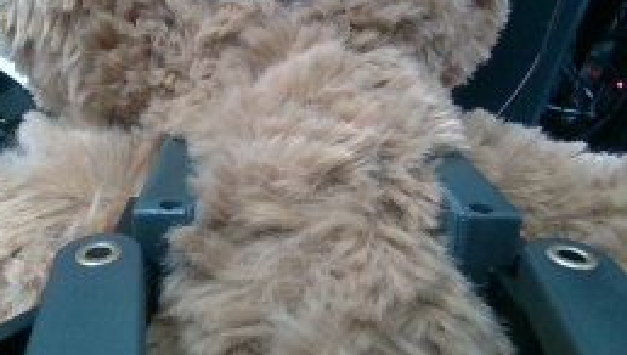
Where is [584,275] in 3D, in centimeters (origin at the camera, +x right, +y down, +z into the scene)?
(3.4, 1.2, 7.3)

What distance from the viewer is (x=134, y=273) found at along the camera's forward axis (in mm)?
69

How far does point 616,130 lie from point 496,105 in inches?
21.76

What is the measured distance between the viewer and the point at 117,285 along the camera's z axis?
0.066 metres

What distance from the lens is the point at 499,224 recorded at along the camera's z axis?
0.267ft

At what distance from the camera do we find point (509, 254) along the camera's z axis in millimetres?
83

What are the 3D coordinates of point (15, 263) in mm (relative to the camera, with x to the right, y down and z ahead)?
(-49, 14, 81)

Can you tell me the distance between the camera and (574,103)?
1.714 metres

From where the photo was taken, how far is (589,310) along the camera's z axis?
0.067m

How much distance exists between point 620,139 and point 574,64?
0.329 metres

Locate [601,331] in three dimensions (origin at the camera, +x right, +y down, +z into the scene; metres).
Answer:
(0.032, 0.017, 0.064)

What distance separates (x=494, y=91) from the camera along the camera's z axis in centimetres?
148.2

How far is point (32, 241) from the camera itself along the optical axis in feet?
0.278

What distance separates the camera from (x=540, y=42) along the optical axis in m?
1.336
